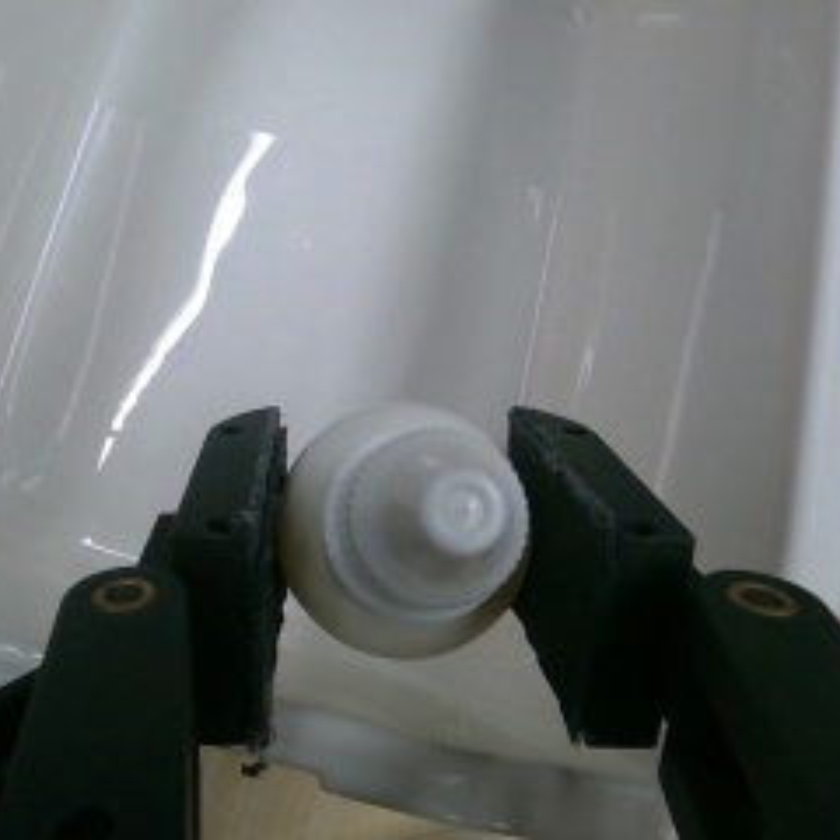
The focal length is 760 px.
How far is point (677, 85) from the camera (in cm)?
24.8
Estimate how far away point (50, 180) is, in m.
0.235
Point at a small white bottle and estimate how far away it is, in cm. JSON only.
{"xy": [404, 558], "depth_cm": 8.1}
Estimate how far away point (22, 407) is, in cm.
22.2
